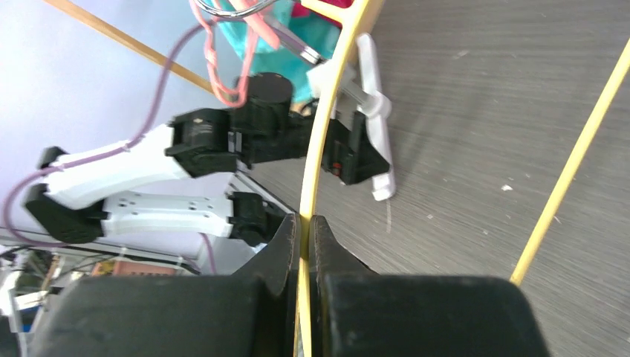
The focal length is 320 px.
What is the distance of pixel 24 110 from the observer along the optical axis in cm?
61.5

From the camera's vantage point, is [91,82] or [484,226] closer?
[484,226]

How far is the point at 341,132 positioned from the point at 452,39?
273 mm

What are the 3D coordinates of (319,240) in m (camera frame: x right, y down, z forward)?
(0.003, 0.019, 0.105)

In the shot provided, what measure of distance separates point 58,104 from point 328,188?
0.569 metres

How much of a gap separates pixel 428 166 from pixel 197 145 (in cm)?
33.6

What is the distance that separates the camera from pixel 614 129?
350 mm

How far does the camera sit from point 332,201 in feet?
2.026

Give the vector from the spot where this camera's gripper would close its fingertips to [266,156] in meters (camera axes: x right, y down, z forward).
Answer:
(-0.056, -0.052, 0.274)

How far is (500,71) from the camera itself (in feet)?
1.512

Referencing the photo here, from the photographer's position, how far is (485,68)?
18.82 inches

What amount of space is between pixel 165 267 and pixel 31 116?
0.463m

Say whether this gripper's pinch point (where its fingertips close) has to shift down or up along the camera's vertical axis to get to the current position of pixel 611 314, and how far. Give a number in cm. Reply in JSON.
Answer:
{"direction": "down", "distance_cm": 11.0}

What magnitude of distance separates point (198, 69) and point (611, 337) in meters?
0.833

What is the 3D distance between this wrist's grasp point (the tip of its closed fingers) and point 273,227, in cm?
47.6

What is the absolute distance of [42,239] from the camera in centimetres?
56.4

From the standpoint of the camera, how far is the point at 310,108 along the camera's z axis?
0.471 m

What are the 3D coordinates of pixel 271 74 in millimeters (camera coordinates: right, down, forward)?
(-46, -126, 376)

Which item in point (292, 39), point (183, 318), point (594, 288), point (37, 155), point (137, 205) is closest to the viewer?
point (183, 318)

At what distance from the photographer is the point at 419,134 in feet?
1.725

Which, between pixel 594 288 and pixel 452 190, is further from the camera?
pixel 452 190

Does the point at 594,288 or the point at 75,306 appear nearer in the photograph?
the point at 75,306

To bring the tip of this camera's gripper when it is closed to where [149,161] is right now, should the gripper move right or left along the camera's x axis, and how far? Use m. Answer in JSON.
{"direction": "left", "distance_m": 0.197}

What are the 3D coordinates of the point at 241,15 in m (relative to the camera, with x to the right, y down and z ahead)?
(-0.086, -0.205, 0.392)

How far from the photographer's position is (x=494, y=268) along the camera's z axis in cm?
39.1

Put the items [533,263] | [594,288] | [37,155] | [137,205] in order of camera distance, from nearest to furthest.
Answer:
[594,288]
[533,263]
[137,205]
[37,155]
